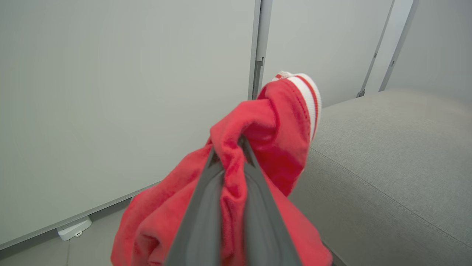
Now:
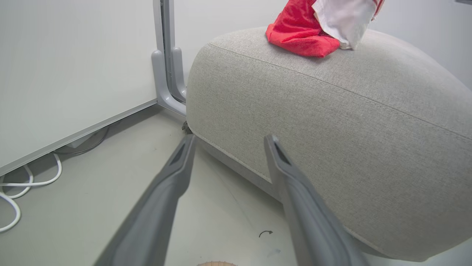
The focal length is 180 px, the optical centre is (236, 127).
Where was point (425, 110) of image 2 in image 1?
[427, 211]
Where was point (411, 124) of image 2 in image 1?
[413, 219]
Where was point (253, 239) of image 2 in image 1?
out of view
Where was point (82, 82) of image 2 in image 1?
[202, 139]
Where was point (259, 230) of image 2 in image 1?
out of view
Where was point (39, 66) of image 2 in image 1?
[186, 131]
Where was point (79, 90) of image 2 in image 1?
[200, 143]
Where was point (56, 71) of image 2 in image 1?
[192, 133]
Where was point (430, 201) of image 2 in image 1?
out of view
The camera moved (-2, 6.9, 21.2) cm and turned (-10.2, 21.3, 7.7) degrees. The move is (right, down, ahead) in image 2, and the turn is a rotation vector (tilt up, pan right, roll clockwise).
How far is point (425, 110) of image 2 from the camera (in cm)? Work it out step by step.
Match in image 1: (427, 211)
Lens distortion: too large to triangulate
Depth by eye ~ 21.7 cm
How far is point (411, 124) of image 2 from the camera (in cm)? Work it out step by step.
Match in image 1: (413, 219)
Lens distortion: too large to triangulate
Depth by eye ~ 21.6 cm
